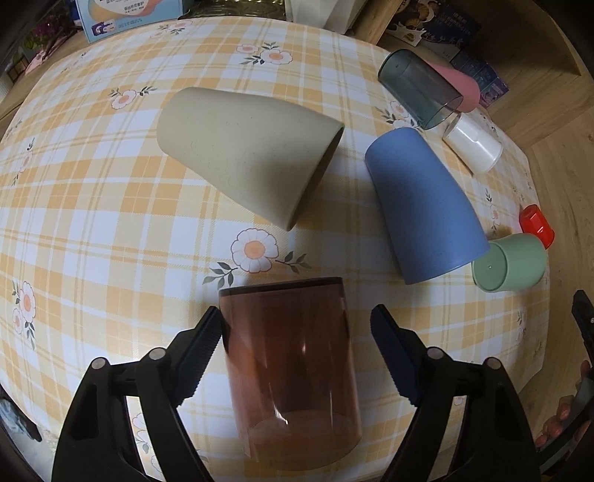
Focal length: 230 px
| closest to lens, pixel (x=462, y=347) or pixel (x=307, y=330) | Pixel (x=307, y=330). |
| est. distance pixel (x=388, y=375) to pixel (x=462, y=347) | 10 centimeters. |
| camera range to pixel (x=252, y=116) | 10 centimeters. |
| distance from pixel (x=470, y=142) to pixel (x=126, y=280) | 36 centimeters. |
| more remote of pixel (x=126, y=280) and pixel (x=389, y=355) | Pixel (x=126, y=280). |
